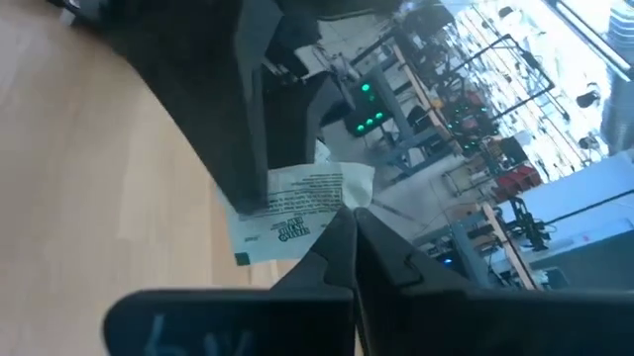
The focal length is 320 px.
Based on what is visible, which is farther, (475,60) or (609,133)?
(475,60)

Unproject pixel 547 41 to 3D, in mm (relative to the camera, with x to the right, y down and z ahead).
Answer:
(2486, -1460, 3412)

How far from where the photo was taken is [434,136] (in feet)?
10.69

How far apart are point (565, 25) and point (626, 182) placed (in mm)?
1747

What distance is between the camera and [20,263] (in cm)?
21.1

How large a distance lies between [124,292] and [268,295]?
27.0 cm

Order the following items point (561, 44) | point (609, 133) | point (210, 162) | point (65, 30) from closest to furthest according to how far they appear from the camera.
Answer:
point (210, 162) < point (65, 30) < point (609, 133) < point (561, 44)

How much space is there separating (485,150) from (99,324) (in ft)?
12.13

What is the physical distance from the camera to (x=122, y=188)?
29.1 cm

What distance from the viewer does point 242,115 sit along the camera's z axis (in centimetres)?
11.2

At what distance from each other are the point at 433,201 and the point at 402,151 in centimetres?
61.1

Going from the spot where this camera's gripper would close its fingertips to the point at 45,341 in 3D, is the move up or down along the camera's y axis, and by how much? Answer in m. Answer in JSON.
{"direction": "down", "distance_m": 0.086}

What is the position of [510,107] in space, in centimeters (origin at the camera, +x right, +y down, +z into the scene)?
(205.6, -73.5, 336.4)

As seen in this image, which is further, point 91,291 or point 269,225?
point 91,291

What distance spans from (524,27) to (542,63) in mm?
486

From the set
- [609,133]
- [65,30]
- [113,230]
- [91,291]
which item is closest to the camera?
[91,291]

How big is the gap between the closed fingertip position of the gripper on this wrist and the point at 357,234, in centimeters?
2.0

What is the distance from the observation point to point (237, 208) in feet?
0.39

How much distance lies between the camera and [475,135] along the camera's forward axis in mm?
3432

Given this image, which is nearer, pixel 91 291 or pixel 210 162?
pixel 210 162

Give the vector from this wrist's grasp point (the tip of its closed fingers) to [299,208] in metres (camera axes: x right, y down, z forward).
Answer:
(-0.016, -0.007, 0.010)

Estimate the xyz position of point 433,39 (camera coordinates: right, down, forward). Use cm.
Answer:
(138.6, -162.5, 376.5)

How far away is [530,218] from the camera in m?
2.95

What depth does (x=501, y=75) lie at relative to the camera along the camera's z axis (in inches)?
136.32

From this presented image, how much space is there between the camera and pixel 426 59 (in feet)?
12.20

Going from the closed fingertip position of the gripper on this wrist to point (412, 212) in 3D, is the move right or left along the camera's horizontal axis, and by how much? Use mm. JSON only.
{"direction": "right", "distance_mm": 1016}

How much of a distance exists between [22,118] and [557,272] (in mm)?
3508
